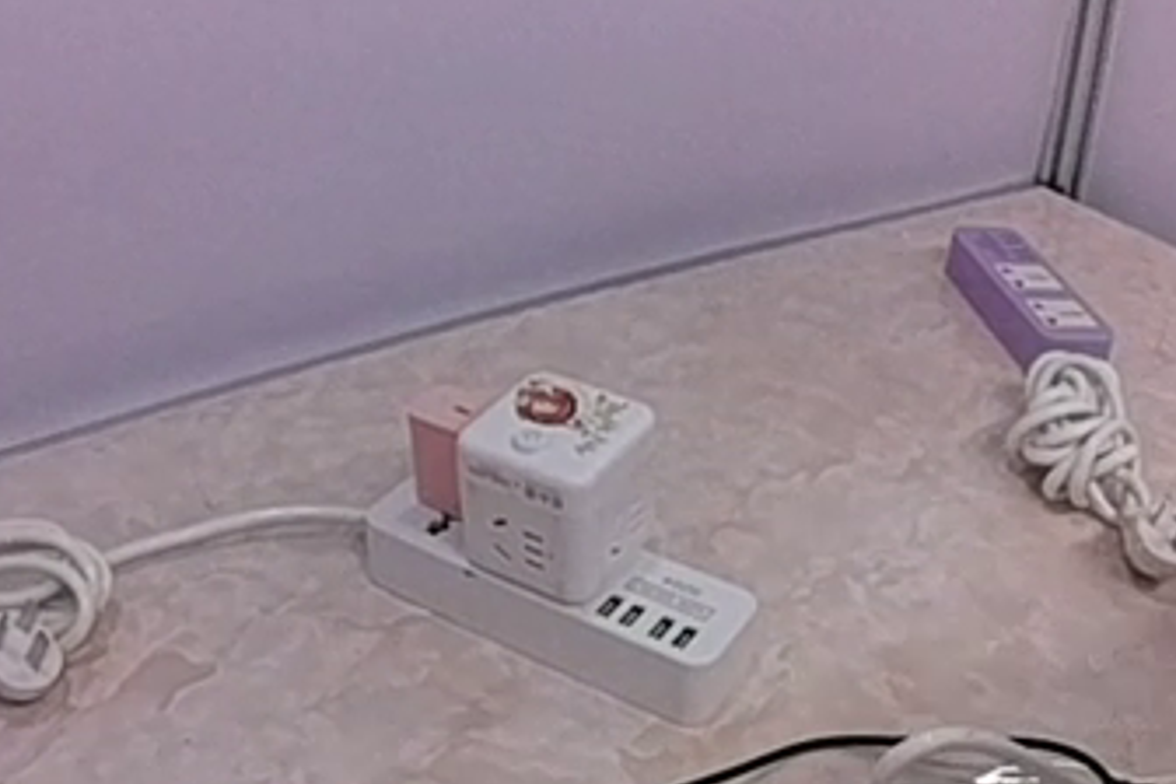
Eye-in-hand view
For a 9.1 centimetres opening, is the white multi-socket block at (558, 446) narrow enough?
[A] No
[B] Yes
B

